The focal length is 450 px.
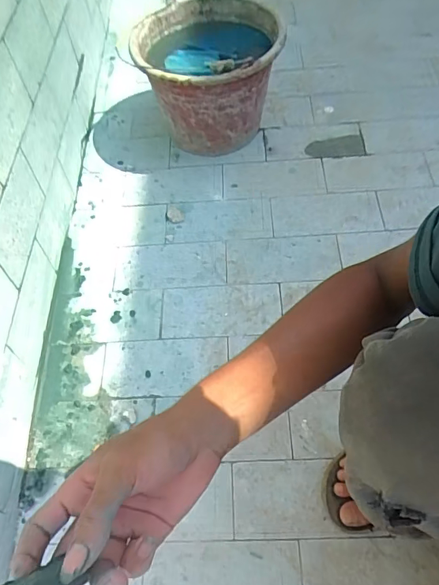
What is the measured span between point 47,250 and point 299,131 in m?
0.570

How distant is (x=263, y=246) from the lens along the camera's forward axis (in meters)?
0.831

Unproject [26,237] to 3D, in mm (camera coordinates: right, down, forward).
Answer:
(-296, -82, 689)

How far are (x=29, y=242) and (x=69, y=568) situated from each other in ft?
1.854

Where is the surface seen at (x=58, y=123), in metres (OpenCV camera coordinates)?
(-0.296, -0.307, 0.850)

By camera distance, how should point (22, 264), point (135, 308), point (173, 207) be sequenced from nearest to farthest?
point (22, 264), point (135, 308), point (173, 207)

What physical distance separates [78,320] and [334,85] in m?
0.776

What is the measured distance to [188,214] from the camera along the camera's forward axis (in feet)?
2.864

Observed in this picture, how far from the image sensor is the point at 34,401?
26.49 inches

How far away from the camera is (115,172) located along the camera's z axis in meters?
0.954

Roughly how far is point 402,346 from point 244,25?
87.4cm

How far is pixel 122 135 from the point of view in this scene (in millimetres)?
1003

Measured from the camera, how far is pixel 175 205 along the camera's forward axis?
0.886m

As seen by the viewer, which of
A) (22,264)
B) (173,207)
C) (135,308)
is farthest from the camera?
(173,207)

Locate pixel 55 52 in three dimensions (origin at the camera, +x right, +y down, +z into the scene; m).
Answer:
(-0.303, -0.439, 0.866)

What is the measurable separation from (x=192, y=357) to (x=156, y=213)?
31.6 centimetres

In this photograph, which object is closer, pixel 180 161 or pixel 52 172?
pixel 52 172

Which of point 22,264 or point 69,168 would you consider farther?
point 69,168

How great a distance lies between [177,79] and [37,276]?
398 millimetres

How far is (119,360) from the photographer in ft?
2.334

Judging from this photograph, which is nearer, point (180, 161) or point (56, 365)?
point (56, 365)

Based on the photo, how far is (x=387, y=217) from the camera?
848 mm

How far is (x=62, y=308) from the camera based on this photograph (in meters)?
0.782
